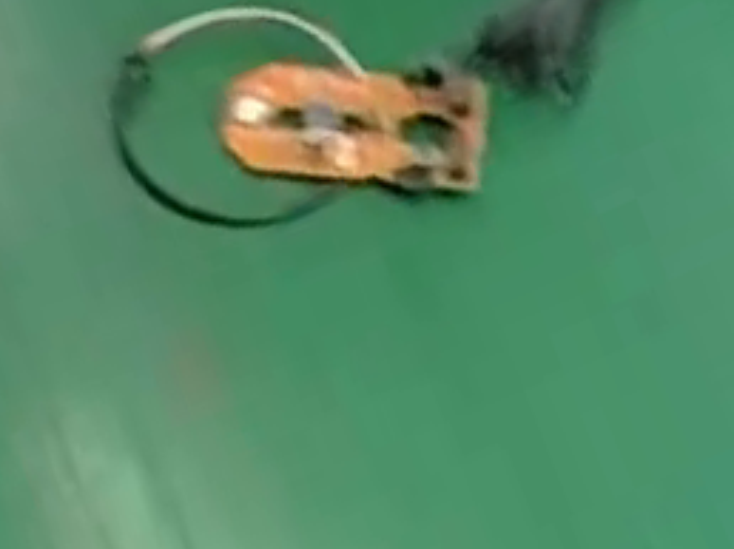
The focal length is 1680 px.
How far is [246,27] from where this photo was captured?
0.472 metres

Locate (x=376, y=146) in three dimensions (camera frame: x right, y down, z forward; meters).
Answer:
(0.003, -0.035, 0.455)

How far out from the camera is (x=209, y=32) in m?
0.468

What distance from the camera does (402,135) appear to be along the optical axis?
46.3cm

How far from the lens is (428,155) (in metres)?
0.448

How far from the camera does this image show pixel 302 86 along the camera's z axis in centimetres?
46.7

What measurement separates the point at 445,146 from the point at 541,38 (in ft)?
0.178

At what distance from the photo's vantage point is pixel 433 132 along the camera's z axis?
463mm

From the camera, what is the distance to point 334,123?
46.5 cm

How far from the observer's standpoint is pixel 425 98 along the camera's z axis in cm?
46.3

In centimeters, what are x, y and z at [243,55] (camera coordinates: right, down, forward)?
(-3.5, -6.2, 47.1)

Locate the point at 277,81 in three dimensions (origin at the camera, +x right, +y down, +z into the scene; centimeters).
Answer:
(-2.5, -5.4, 46.7)

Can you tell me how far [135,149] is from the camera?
0.467 meters
